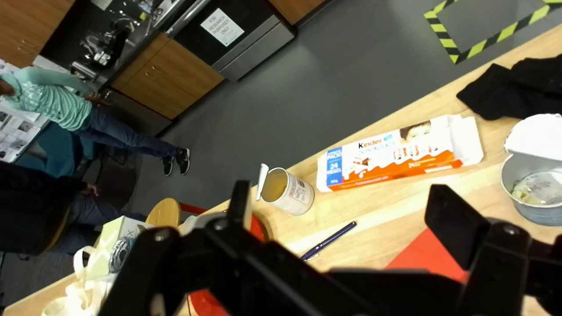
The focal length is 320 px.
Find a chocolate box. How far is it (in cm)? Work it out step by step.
Pixel: (390, 156)
Opposite edges: (317, 167), (479, 136)
Apparent span = sqrt((479 - 317)**2 + (167 - 136)**2) = 165 px
Actual span ~ 30.4 cm
Depth = focal length * actual span / apparent span = 320 * 30.4 / 165 = 59.0 cm
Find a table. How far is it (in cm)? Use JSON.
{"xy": [377, 237], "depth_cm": 57.0}
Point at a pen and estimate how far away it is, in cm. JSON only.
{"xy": [329, 241], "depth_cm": 62.8}
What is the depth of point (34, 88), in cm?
329.2
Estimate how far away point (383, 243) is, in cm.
55.9
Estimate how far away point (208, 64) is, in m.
3.332
